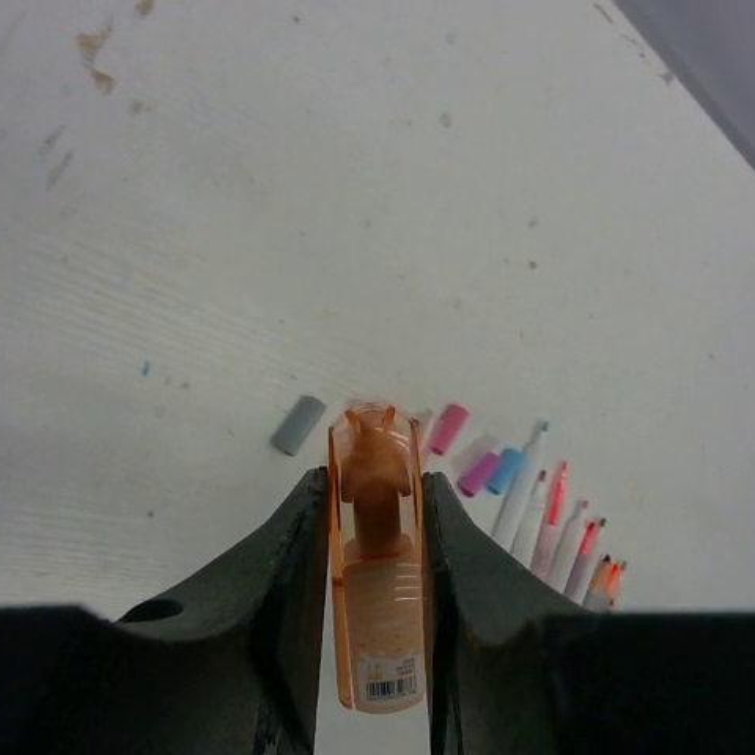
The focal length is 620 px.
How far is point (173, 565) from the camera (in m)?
0.278
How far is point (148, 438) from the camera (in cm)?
26.7
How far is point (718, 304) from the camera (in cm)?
55.4
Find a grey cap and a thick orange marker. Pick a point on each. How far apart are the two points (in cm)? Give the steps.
Grey cap: at (298, 427), depth: about 30.5 cm
Thick orange marker: at (375, 584), depth: about 14.9 cm
Offset across the image: about 5.6 cm
Depth offset = 30.5 - 14.9 = 15.6 cm
Total distance = sqrt(offset across the image^2 + depth offset^2) = sqrt(5.6^2 + 15.6^2) = 16.6 cm
